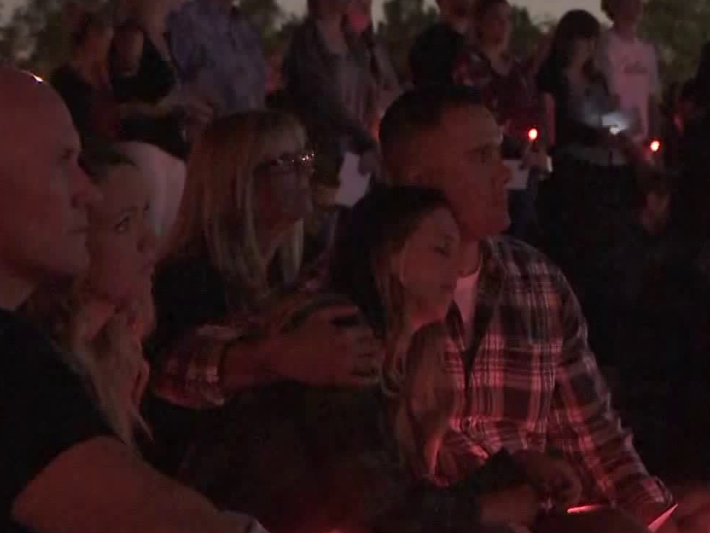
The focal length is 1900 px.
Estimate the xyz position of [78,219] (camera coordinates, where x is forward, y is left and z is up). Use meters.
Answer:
(2.31, 0.33, 0.06)

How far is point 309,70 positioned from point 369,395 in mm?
4787

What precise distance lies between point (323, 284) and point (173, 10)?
3888mm

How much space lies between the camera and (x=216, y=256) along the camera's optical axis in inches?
175

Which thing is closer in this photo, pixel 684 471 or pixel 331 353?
pixel 331 353

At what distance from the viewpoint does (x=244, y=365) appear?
3849 mm

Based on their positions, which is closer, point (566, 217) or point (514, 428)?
point (514, 428)

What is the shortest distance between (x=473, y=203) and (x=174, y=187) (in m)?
2.10

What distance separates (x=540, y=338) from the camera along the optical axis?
185 inches

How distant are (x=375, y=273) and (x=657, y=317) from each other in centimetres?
320

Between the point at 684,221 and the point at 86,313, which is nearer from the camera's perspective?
the point at 86,313

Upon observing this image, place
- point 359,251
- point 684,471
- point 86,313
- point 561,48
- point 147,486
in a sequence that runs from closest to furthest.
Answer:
point 147,486
point 86,313
point 359,251
point 684,471
point 561,48

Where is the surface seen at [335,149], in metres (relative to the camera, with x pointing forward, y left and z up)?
(7.93, 0.08, 0.49)

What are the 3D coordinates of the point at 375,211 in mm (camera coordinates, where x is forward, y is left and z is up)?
(4268, -46, 124)

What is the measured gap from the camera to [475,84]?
9113 millimetres

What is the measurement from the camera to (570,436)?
488 cm

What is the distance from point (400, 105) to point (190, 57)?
3510 millimetres

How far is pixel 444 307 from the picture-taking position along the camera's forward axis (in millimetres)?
4288

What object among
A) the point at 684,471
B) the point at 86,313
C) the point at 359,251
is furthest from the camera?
the point at 684,471

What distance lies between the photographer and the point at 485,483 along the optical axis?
4.35 meters

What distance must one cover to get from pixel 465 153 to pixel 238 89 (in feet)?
12.4

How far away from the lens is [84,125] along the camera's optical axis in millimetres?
7008

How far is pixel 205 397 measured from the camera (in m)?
3.96
